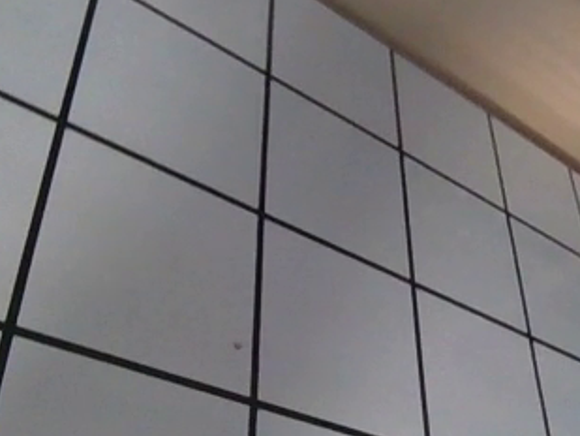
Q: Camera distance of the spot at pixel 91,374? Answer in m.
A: Roughly 0.264 metres
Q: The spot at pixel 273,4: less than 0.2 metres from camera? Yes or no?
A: No
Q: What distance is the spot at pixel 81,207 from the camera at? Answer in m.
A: Roughly 0.302 metres
